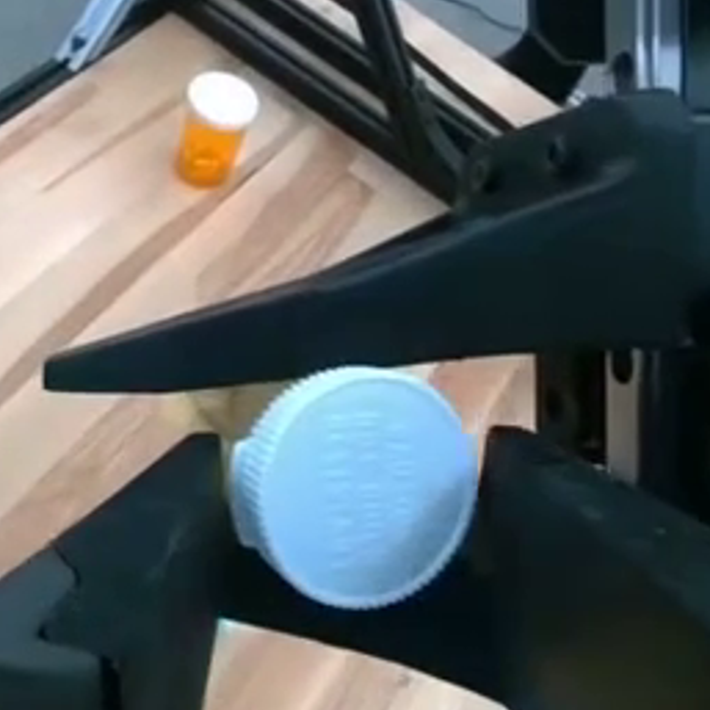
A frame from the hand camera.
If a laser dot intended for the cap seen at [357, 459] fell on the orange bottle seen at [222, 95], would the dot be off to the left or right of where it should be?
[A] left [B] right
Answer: A
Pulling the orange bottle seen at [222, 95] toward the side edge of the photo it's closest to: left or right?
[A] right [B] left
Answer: B
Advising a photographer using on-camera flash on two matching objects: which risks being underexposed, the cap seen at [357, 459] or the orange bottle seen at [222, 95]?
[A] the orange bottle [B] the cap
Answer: A
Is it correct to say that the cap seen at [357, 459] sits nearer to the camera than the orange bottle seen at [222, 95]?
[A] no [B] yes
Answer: B
